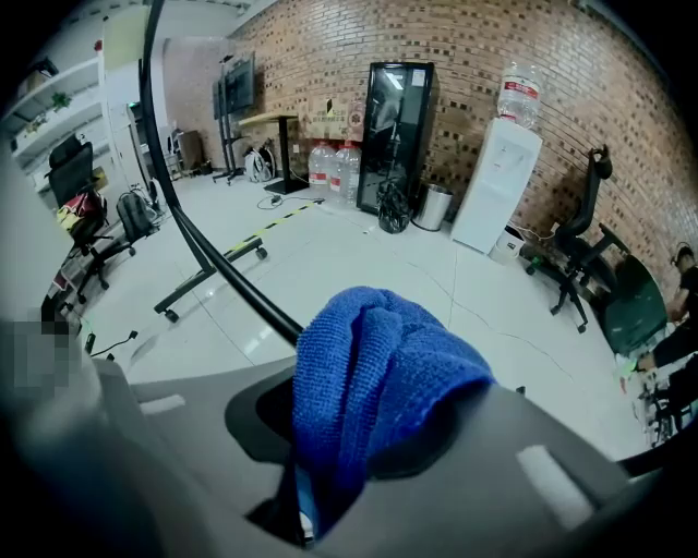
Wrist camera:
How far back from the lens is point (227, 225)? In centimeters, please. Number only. 100
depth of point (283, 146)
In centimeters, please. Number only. 127
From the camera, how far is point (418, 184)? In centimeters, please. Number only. 112
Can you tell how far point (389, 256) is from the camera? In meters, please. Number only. 0.83
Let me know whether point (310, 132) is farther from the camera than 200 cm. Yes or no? No
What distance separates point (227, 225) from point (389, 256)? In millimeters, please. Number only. 1099
